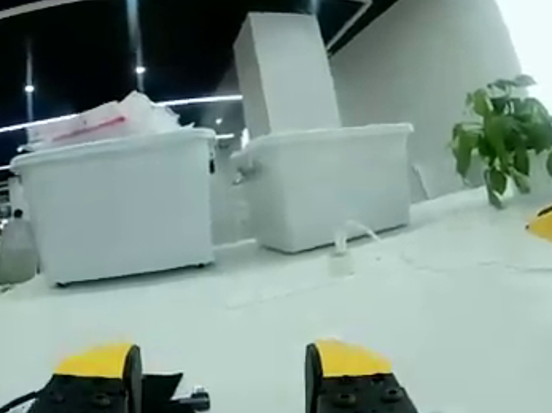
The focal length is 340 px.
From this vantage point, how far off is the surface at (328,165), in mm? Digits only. 687
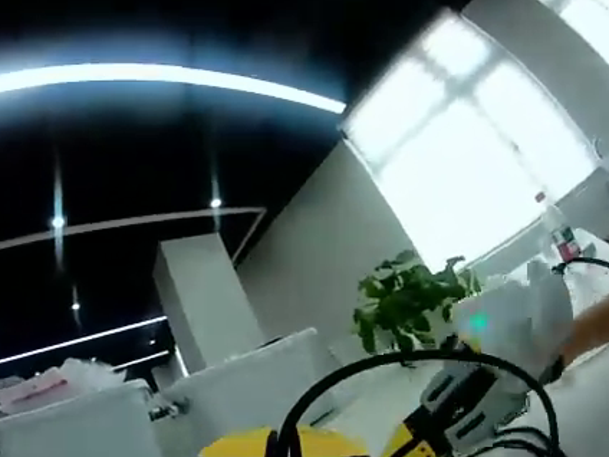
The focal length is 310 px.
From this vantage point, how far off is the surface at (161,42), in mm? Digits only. 1644
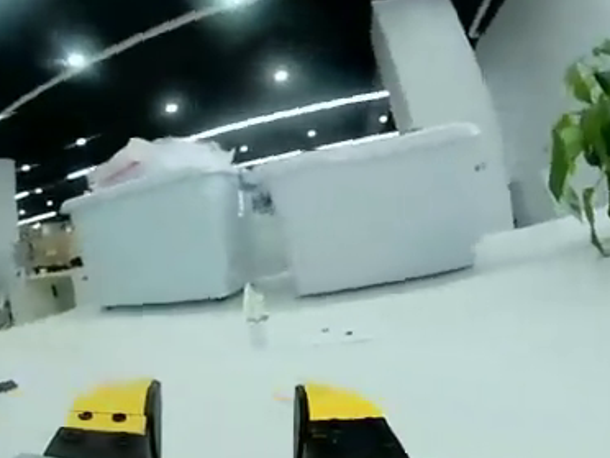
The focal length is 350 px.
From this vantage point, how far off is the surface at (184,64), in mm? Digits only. 3499
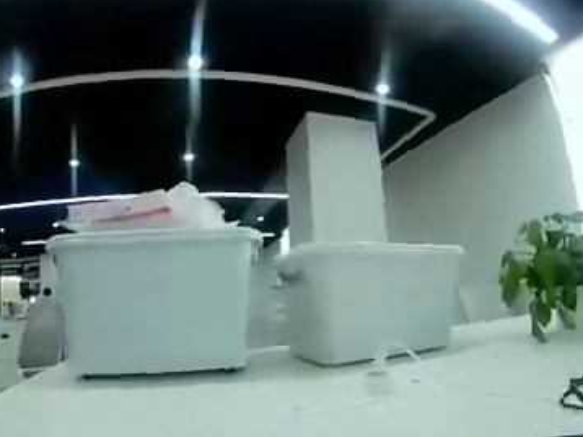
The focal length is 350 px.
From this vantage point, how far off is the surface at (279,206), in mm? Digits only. 5685
